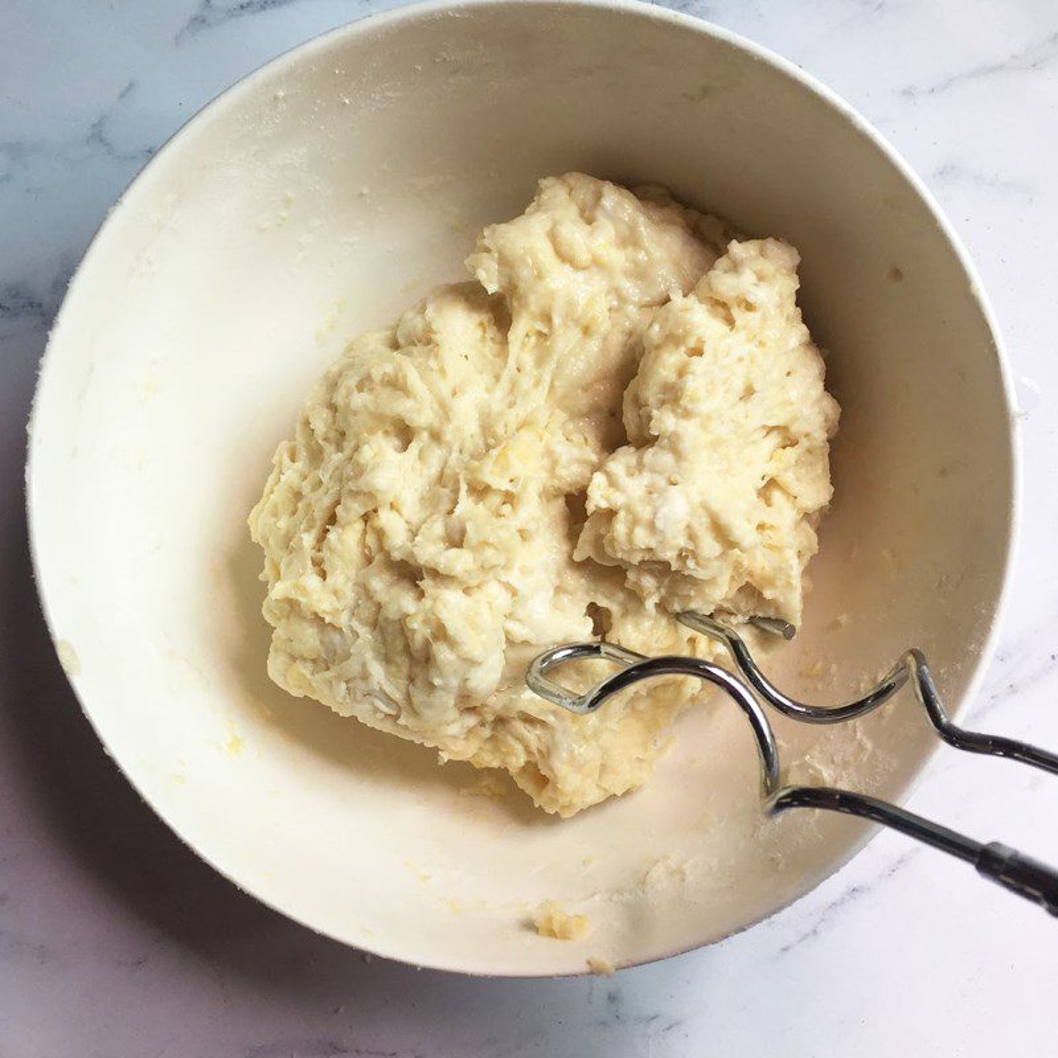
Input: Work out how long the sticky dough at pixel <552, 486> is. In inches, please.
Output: 6.7
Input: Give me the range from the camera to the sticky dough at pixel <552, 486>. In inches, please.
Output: 17.8
